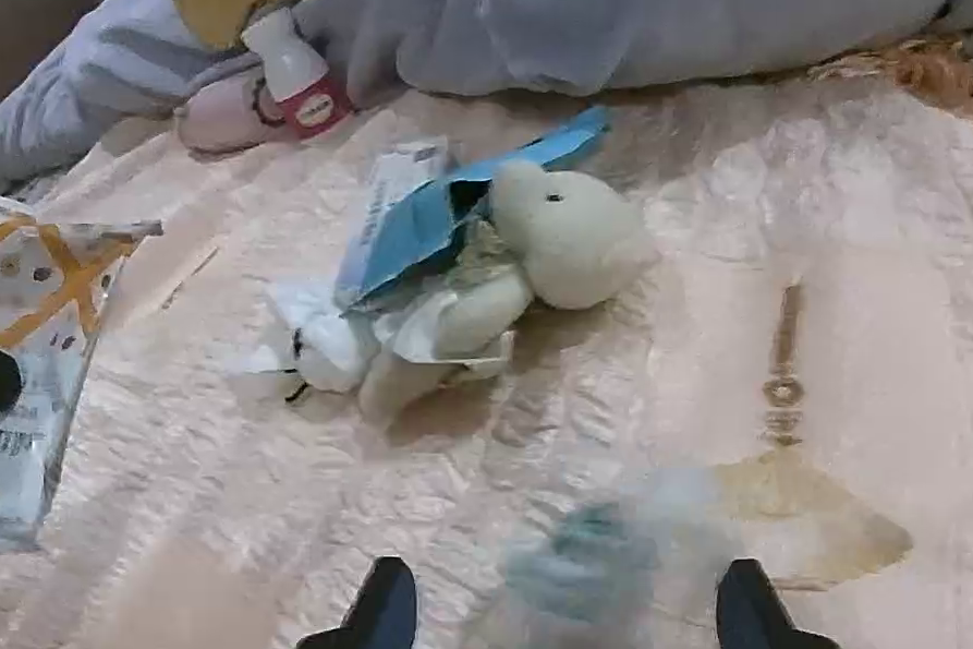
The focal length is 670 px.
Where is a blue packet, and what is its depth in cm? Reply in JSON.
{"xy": [430, 220], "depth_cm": 22.0}
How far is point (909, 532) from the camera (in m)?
0.14
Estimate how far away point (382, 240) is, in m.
0.24
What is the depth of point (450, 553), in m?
0.20
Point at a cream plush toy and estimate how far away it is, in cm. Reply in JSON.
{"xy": [561, 242], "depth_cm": 21.5}
